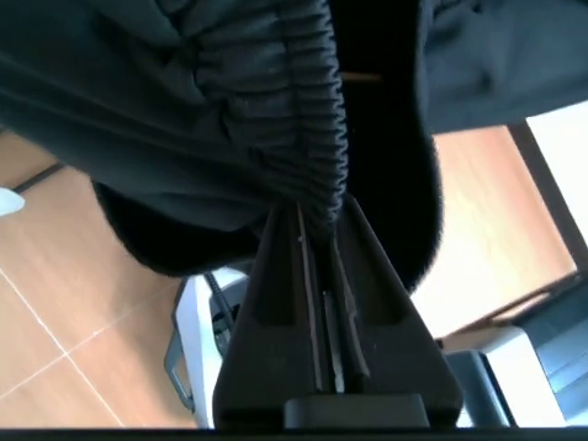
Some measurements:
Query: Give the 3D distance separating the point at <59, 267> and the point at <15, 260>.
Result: 12.0 cm
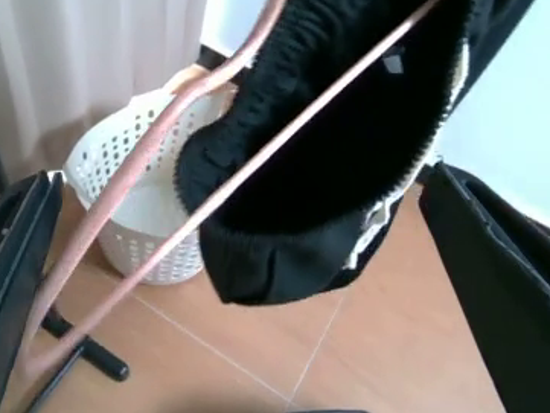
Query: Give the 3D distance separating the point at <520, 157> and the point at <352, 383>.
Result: 72.8 cm
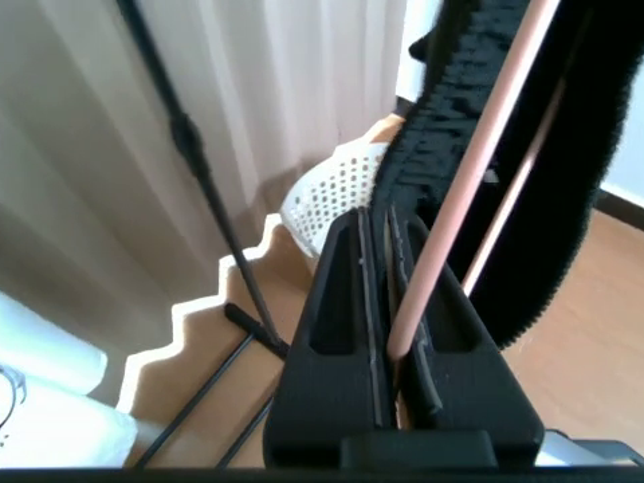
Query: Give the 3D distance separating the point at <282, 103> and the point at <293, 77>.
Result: 6.9 cm
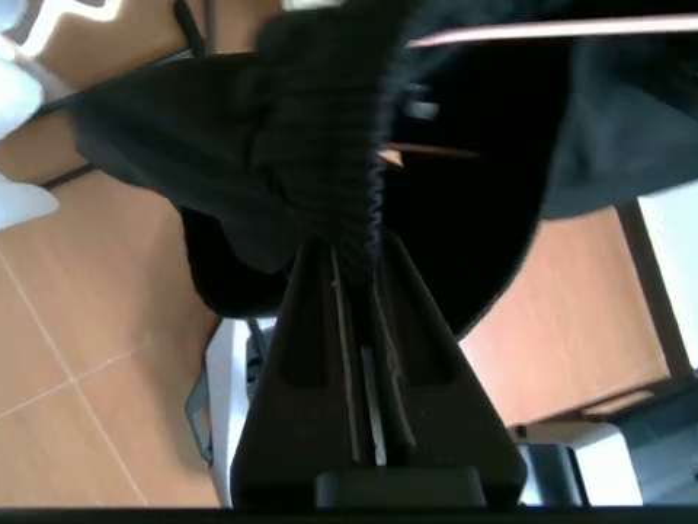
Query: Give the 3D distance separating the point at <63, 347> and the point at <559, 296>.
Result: 137.0 cm
